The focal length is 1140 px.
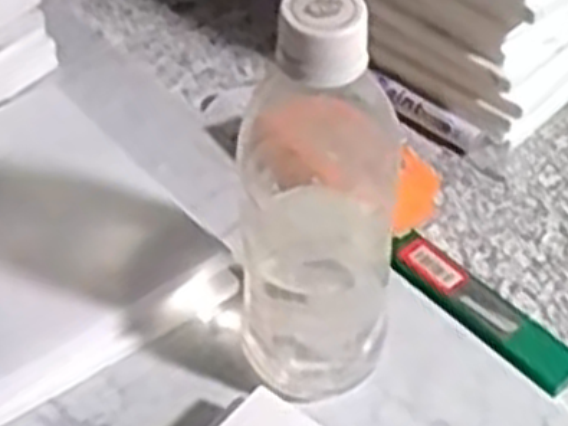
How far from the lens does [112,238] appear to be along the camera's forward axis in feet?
1.806

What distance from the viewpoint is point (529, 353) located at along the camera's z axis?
544 millimetres

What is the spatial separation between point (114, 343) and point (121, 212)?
68 mm

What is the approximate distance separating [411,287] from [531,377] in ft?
0.242

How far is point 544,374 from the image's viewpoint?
0.538 meters

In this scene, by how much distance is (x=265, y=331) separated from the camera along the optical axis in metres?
0.522

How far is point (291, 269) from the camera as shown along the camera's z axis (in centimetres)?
46.6

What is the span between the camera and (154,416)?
1.701 ft

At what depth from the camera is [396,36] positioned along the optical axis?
0.658 m

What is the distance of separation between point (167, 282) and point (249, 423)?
9.1 centimetres

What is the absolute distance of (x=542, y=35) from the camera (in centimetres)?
61.5

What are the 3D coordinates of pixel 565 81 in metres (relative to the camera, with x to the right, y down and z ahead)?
(0.165, -0.077, 0.655)

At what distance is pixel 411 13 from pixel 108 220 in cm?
21.2

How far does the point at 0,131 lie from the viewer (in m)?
0.593

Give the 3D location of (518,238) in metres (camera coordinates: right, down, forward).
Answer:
(0.126, 0.014, 0.603)

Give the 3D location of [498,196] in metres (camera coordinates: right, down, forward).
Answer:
(0.119, -0.009, 0.625)

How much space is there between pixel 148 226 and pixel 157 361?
6.6cm

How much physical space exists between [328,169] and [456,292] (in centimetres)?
11.9
